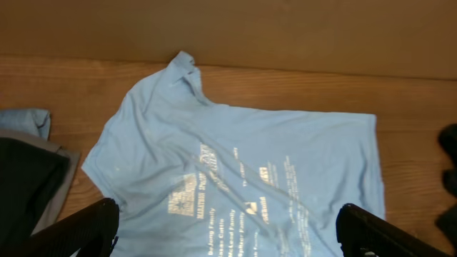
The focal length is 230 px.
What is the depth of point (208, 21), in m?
0.415
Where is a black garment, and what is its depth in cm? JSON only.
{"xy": [26, 189], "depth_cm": 31.6}
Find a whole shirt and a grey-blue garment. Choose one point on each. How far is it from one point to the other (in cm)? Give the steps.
Whole shirt: pixel (235, 164), depth ≈ 49.4 cm
Grey-blue garment: pixel (26, 122), depth ≈ 37.8 cm
Offset across the image ≈ 35.8 cm
Depth offset = 49.4 − 37.8 = 11.6 cm
Distance = √(offset across the image² + depth offset²) = √(35.8² + 11.6²) = 37.6 cm
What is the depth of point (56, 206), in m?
0.368
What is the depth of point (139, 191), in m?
0.434
